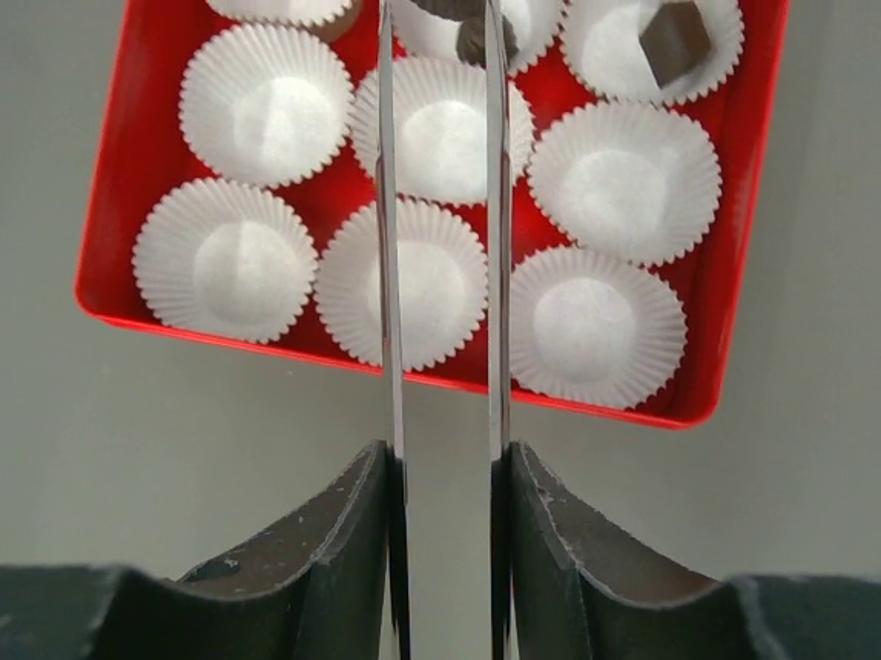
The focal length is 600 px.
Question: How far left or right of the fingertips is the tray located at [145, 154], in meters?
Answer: 0.131m left to line up with the tray located at [145, 154].

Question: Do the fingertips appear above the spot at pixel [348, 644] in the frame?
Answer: Yes.

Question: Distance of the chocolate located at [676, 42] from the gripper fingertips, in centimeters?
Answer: About 21.7cm straight-line.

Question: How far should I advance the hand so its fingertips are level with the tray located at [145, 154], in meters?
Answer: Approximately 0.152m.

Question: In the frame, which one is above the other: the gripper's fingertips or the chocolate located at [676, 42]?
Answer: In the frame, the chocolate located at [676, 42] is above the gripper's fingertips.

